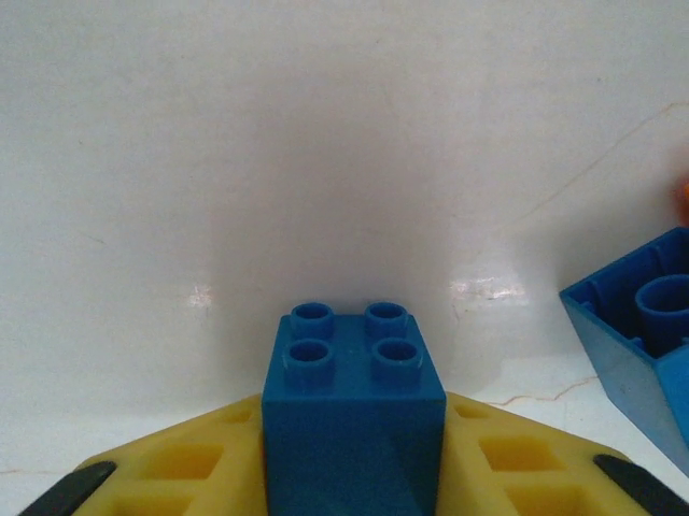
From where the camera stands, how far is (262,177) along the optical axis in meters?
0.089

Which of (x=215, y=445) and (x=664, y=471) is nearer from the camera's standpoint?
(x=215, y=445)

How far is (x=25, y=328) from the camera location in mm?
97

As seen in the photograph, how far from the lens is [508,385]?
11.0 centimetres

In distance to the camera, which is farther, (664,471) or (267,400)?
(664,471)

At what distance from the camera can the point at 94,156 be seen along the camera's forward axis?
86 millimetres

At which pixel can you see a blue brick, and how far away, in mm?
(353, 426), 74 mm

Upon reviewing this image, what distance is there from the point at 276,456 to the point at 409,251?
0.050 m

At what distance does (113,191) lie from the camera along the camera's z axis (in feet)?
0.289

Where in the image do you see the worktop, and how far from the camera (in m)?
(323, 140), 0.087 m

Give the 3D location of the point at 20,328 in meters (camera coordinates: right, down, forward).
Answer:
(-0.075, 0.016, 0.097)

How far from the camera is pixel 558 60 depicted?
0.279ft

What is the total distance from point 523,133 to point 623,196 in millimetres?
29

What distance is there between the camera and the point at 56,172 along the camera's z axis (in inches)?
3.40

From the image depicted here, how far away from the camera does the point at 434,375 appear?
0.262 ft

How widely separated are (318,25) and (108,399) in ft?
0.325

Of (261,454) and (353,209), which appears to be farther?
(353,209)

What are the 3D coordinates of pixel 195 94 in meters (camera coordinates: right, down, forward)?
(-0.030, -0.032, 0.083)

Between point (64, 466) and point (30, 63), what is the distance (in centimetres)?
9.8
